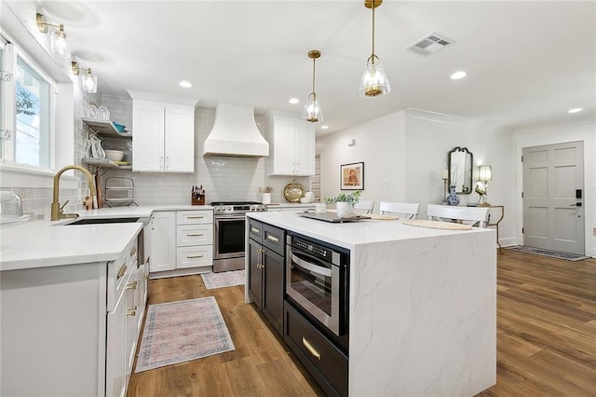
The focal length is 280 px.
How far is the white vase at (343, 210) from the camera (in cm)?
211.9
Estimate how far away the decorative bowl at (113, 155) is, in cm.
373.7
